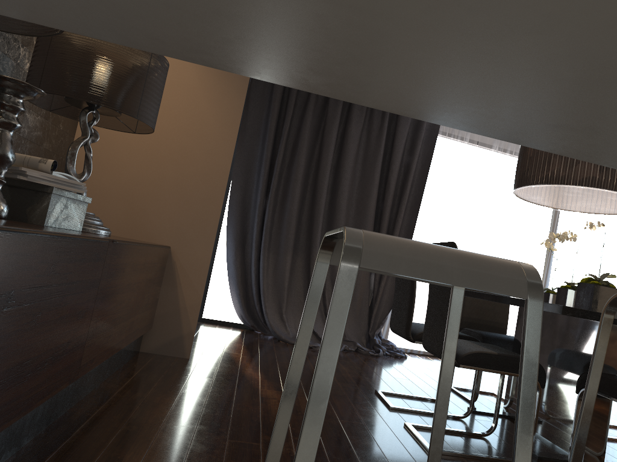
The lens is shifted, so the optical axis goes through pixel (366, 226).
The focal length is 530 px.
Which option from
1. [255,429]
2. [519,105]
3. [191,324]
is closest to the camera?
[519,105]

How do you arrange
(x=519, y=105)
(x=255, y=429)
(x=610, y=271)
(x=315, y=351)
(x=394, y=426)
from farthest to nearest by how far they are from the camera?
(x=610, y=271)
(x=315, y=351)
(x=394, y=426)
(x=255, y=429)
(x=519, y=105)

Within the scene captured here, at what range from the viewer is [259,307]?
507 centimetres

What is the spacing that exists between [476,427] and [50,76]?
2805mm

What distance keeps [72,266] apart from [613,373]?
2513mm

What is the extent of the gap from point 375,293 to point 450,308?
171 inches

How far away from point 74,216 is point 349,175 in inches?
131

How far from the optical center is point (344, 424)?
2.59 m

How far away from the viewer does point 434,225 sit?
233 inches

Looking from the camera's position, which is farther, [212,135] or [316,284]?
[212,135]

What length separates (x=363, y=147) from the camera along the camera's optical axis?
18.1 ft

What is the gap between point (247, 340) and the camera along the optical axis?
4.55 metres

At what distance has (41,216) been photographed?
2.07m

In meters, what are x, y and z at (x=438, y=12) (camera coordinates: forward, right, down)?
(0.46, 0.06, -0.19)

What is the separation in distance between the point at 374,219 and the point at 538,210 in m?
2.07

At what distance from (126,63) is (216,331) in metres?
2.85

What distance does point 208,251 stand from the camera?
3.47 metres

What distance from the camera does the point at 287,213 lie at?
512 centimetres

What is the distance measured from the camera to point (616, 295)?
4.10ft

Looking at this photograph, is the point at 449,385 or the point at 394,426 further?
the point at 394,426

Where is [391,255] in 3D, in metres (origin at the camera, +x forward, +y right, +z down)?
(0.84, 0.04, 0.05)

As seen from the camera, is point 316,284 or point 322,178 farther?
point 322,178

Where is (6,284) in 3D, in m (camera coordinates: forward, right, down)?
(1.24, -0.84, 0.14)
